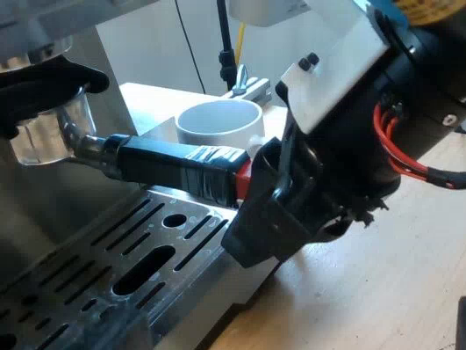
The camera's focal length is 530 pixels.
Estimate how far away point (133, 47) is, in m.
1.395
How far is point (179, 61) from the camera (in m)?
1.394
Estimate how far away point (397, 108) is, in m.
0.219
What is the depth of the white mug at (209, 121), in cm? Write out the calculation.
True size: about 8.2 cm
Endpoints: (176, 118), (263, 126)
Apparent size = sqrt((263 - 176)^2 + (126 - 118)^2) = 87 px
Distance = focal length * true size / apparent size = 530 * 8.2 / 87 = 50.0 cm
